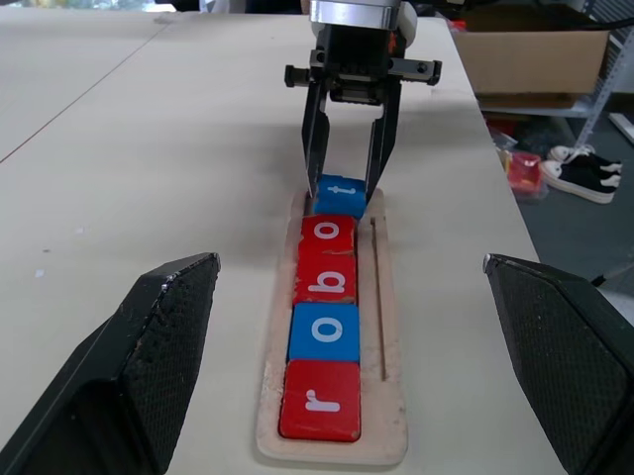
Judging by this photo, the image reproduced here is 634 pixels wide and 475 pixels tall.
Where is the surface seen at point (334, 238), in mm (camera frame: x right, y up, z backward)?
(9, 1, -223)

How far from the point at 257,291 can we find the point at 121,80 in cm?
32.7

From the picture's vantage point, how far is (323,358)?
0.17 metres

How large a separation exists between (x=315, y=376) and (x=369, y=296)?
5.3 centimetres

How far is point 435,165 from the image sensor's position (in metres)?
0.29

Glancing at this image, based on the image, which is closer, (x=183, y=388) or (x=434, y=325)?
(x=183, y=388)

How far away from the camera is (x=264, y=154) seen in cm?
29.9

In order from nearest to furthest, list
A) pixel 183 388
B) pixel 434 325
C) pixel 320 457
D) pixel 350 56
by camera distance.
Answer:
pixel 183 388, pixel 320 457, pixel 434 325, pixel 350 56

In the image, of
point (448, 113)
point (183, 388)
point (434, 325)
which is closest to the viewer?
point (183, 388)

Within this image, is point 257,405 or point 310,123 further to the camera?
point 310,123

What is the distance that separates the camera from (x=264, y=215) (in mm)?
250

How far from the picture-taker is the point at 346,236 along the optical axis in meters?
0.22

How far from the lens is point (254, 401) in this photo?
0.16 meters

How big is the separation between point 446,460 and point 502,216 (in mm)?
163

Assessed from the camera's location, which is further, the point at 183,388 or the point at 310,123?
the point at 310,123

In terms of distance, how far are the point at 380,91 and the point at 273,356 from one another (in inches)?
6.71

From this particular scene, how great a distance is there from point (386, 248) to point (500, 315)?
132 mm

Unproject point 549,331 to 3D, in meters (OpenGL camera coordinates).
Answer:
(0.044, -0.017, -0.074)

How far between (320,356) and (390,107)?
5.97 inches

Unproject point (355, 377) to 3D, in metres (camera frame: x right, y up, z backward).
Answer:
(0.015, -0.057, -0.164)

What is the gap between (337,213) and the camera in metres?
0.24

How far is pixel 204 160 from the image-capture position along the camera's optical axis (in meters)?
0.29

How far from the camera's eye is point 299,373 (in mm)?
165
